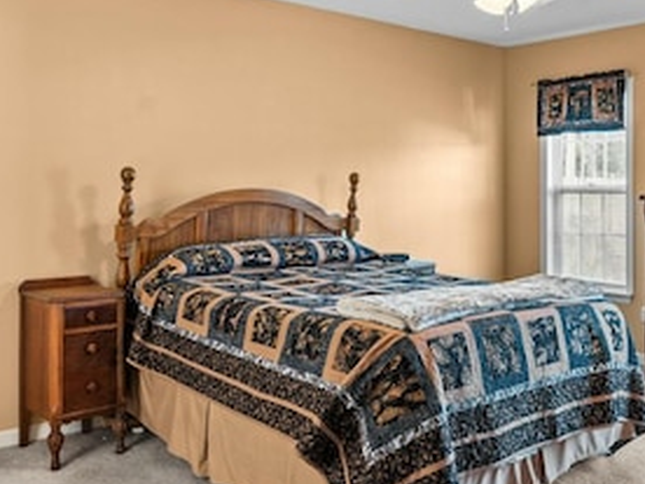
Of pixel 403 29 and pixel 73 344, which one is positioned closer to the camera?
pixel 73 344

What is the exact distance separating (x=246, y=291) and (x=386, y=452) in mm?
1290

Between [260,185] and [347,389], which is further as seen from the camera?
[260,185]

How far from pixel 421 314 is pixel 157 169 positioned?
2.25 m

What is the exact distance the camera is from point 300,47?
499 centimetres

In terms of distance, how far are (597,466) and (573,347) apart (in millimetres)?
636

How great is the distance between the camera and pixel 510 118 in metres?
6.24

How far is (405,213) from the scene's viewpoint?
5.64 m

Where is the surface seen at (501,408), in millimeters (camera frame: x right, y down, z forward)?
(688, 626, 2830)

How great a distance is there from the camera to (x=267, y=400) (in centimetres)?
296

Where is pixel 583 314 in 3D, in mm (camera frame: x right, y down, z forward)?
(1159, 318, 3228)

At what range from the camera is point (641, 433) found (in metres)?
3.36

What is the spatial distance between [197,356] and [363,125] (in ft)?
8.22

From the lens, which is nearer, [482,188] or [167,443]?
[167,443]

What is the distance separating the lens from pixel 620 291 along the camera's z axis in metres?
5.46

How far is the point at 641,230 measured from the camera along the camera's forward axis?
17.3ft

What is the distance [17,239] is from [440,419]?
2.46 metres

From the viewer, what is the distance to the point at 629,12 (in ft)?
16.0

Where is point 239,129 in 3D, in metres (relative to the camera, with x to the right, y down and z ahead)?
(-0.50, -0.71, 4.75)

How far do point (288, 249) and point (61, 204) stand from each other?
1243 mm

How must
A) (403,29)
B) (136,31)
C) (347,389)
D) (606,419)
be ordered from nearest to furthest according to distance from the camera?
(347,389), (606,419), (136,31), (403,29)

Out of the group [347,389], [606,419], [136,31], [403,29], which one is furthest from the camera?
[403,29]

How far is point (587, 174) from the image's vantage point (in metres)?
5.73
